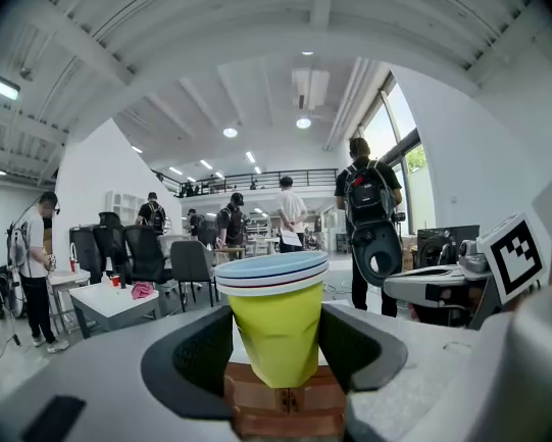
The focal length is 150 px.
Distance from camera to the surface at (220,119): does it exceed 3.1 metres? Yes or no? Yes.
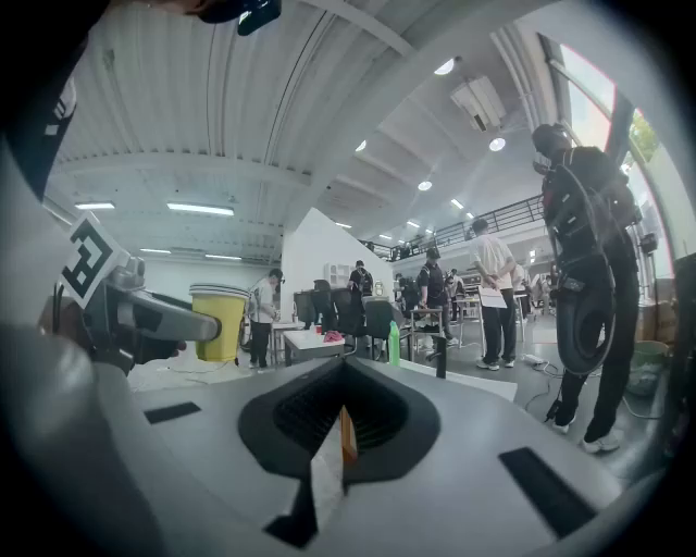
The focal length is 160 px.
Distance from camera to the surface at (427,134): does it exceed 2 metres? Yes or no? Yes.
